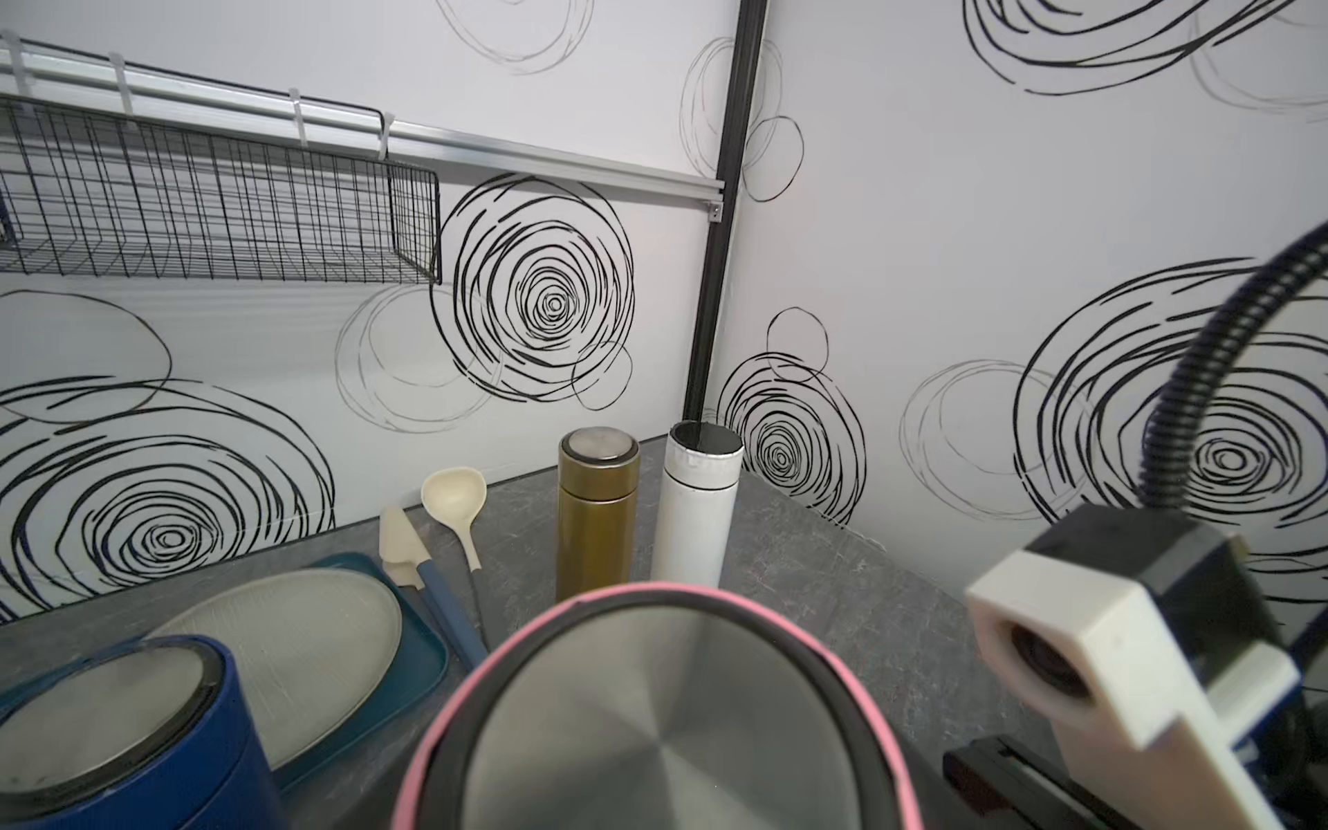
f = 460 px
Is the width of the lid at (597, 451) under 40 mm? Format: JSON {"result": false}
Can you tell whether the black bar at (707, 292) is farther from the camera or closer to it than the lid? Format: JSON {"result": "farther"}
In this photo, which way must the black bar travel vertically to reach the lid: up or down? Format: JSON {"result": "down"}
